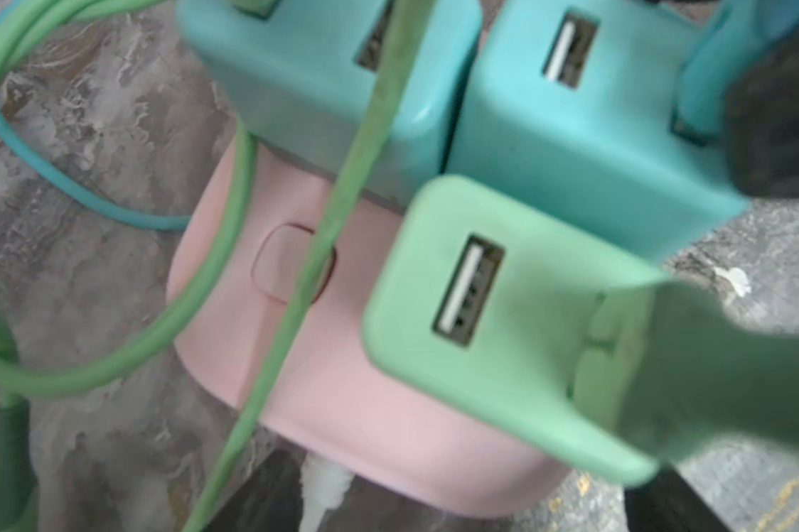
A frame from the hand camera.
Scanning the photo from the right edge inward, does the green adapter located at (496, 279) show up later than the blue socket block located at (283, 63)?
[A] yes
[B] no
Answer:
B
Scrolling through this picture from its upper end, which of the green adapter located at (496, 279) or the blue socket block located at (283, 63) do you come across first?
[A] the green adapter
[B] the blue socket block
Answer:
B
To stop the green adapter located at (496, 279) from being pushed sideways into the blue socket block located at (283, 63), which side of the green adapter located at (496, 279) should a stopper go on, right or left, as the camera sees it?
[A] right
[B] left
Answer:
B
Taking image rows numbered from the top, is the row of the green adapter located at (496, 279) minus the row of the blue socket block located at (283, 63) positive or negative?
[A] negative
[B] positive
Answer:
B
